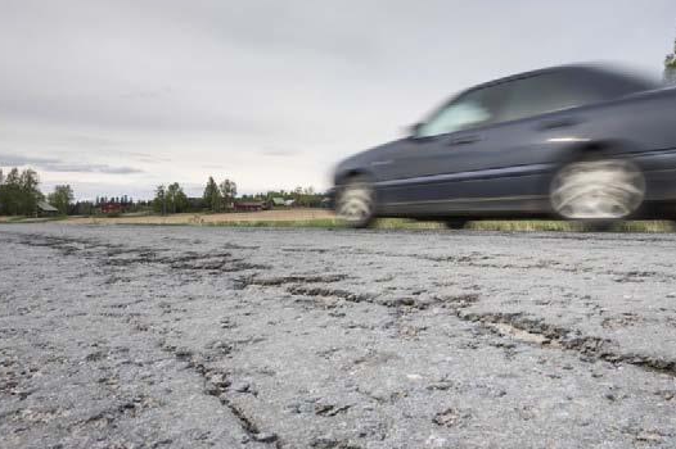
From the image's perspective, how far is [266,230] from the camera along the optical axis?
7.07 metres

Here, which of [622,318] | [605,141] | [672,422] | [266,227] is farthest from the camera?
[266,227]

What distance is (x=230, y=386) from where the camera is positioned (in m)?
1.17

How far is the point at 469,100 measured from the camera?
19.3 feet

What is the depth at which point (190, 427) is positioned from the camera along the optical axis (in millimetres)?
977

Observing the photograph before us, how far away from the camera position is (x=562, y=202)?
5.02 meters

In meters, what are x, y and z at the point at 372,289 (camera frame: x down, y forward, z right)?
(0.28, 2.27, 0.15)

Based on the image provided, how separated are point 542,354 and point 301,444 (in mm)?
703

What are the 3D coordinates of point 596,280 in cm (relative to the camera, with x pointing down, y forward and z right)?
(25, 228, 115)

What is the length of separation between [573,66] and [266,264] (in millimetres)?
3708

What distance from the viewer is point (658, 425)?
0.89 metres

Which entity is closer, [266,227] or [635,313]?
[635,313]

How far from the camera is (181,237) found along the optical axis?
20.0 ft

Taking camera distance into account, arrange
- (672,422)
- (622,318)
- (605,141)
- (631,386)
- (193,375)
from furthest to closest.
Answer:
1. (605,141)
2. (622,318)
3. (193,375)
4. (631,386)
5. (672,422)

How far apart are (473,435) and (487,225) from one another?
710 cm

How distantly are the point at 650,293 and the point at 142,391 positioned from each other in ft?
5.95

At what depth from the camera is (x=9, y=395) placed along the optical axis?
3.88ft

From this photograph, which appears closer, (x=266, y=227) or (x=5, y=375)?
(x=5, y=375)

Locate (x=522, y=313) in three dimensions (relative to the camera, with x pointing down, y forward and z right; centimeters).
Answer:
(30, 172, 61)

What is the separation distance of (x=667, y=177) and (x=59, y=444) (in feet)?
15.6

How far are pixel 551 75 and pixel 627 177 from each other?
1.29 meters

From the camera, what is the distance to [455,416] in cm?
97

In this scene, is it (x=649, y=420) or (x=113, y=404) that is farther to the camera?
(x=113, y=404)
